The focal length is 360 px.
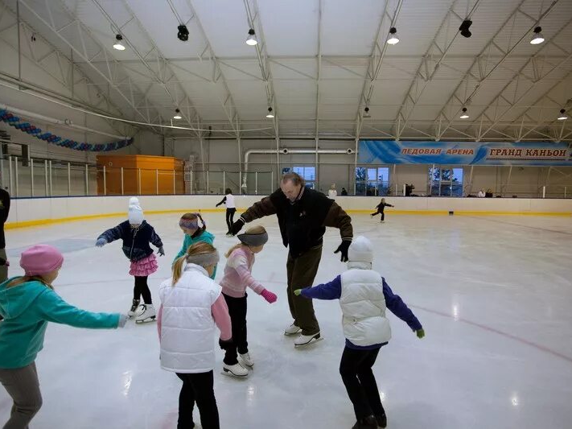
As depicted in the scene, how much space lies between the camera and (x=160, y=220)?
12.8 meters

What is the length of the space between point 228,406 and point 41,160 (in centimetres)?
1442

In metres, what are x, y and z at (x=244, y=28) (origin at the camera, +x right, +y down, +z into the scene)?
(-1.51, -6.86, 13.37)

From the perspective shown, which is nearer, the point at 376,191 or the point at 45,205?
the point at 45,205

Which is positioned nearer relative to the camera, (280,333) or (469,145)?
(280,333)

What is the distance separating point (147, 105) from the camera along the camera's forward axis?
18862 mm

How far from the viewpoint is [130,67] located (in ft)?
53.1

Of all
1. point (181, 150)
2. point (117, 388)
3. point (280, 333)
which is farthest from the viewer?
point (181, 150)

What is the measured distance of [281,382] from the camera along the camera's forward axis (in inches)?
93.2

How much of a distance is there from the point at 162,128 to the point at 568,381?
862 inches

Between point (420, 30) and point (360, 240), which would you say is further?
point (420, 30)

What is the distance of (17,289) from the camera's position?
147 centimetres

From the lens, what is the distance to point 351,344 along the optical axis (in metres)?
1.85

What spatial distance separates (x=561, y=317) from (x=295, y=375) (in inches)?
115

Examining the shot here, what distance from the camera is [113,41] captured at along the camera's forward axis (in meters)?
14.1

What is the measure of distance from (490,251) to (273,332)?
592 centimetres

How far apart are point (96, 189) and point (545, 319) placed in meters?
15.3

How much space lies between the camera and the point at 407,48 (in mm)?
14036

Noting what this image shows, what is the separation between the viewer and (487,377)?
2.45m

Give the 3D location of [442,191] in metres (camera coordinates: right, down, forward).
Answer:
(9.27, -1.38, 21.25)

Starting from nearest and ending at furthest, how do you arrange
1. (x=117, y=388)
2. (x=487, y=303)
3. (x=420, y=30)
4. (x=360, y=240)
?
(x=360, y=240), (x=117, y=388), (x=487, y=303), (x=420, y=30)

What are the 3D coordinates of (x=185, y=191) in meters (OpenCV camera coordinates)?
(-5.37, -1.20, 19.44)

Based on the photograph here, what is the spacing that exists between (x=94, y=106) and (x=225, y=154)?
292 inches
